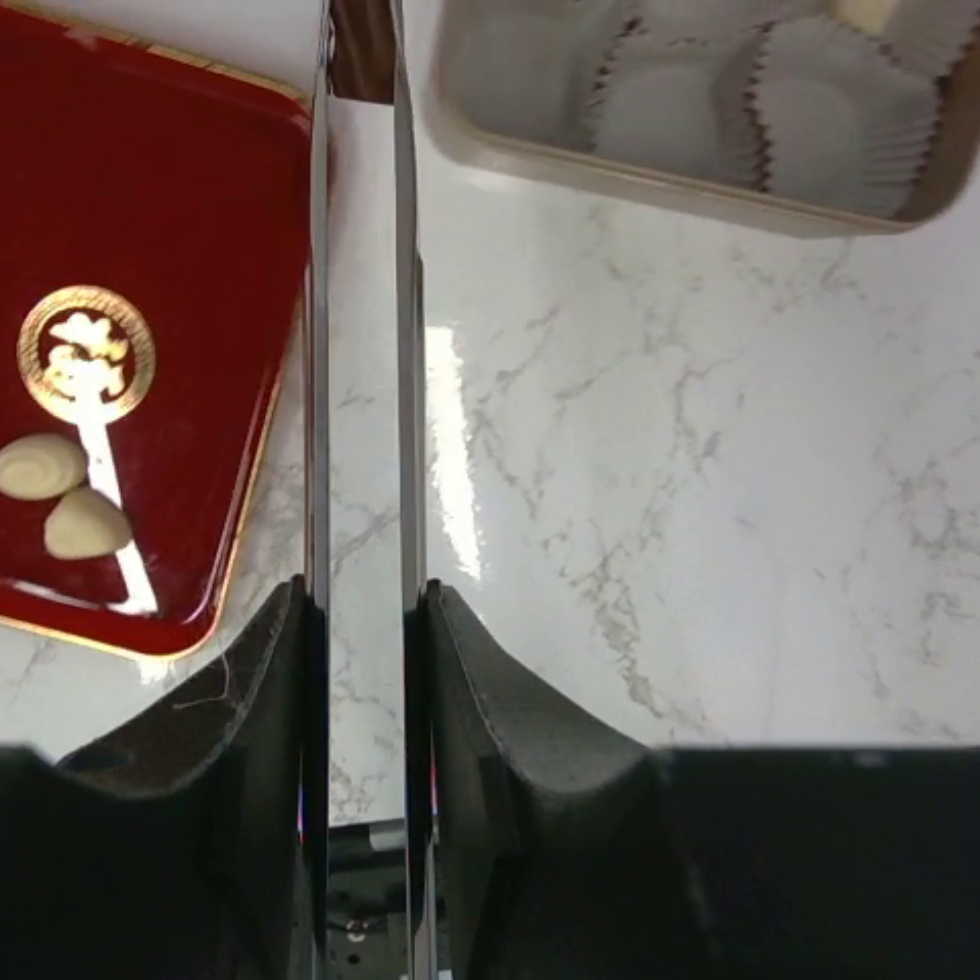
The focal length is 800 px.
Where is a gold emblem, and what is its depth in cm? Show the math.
Location: (82, 341)
Endpoints: (17, 354), (154, 354)
Span in the image = 154 - 17 = 137 px
Actual span ≈ 5.7 cm
Distance = focal length × actual span / span in the image = 800 × 5.7 / 137 = 33.3 cm
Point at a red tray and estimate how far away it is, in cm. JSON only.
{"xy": [68, 172], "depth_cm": 31.1}
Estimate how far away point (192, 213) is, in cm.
31.6
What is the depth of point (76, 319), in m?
0.326
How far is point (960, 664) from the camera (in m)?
0.378
